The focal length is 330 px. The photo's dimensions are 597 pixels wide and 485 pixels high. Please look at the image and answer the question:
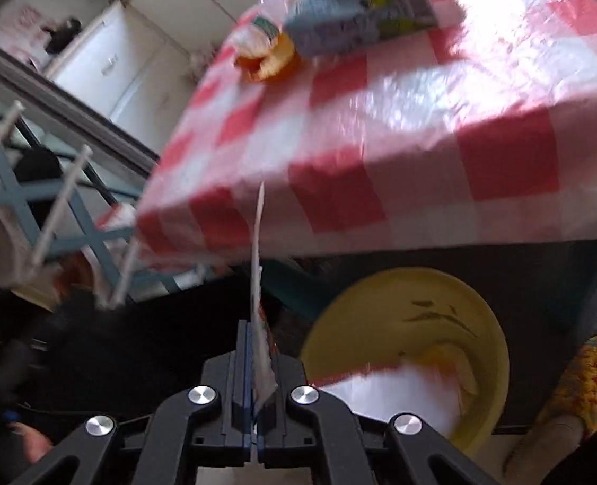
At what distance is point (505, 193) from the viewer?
148 mm

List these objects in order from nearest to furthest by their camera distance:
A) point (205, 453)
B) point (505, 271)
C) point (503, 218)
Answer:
point (205, 453)
point (503, 218)
point (505, 271)

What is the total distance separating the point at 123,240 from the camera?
1.746ft

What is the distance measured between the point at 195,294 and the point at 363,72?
0.386 metres

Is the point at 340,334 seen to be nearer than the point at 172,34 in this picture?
Yes

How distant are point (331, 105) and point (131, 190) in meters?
0.547

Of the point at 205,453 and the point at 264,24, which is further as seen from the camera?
the point at 264,24

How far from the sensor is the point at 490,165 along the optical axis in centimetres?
14.4

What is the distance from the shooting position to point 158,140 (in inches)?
53.71

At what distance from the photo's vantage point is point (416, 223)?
18.8 centimetres

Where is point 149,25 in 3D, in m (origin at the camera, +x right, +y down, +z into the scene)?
(-0.741, -1.176, 1.320)

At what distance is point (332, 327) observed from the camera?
0.354 m

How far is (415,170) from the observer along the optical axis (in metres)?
0.165

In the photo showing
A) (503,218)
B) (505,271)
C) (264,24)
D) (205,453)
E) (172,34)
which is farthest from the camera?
(172,34)

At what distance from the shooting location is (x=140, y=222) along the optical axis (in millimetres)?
329

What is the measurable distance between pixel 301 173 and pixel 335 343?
0.232m

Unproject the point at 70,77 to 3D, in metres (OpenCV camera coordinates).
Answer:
(-0.930, -0.720, 0.994)

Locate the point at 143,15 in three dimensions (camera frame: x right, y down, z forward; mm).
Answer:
(-757, -1216, 1264)

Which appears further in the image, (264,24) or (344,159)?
(264,24)

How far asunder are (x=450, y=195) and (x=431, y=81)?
0.073 meters

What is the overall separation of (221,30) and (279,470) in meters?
1.774

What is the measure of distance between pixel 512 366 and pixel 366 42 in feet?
1.562

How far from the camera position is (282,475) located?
0.504 metres
